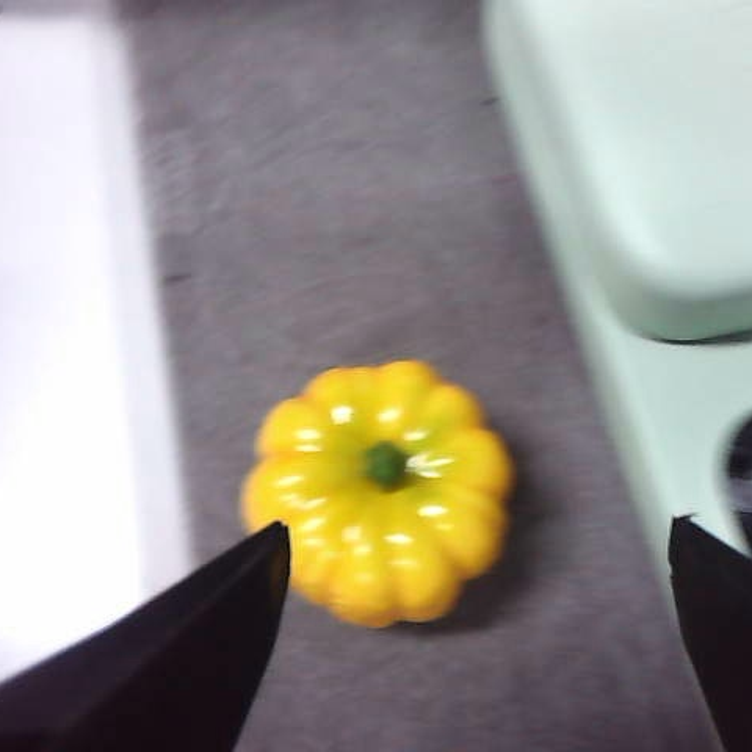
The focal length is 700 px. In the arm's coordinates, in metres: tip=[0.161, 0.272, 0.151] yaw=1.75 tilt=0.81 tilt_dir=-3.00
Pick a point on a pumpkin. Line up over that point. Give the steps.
Pumpkin: pixel (381, 488)
Going straight down, the gripper lands at: (460, 622)
Gap right in the image ≈ -0.026 m
Gap up in the image ≈ 0.032 m
Image right, in the arm's axes = (cos(yaw), sin(yaw)) = (cos(1.75), sin(1.75)) = (-0.178, 0.984)
Image up, in the arm's axes = (-sin(yaw), cos(yaw)) = (-0.984, -0.178)
Move = gap right × image right + gap up × image up = -0.026 × (-0.178, 0.984) + 0.032 × (-0.984, -0.178) = (-0.027, -0.031) m
New position = tip + move = (0.161, 0.272) + (-0.027, -0.031) = (0.134, 0.241) m
Length of the move = √((-0.027)² + (-0.031)²) = 0.041 m
Lined up before the move (within 0.02 m)? 0.041 ≥ 0.02, so no
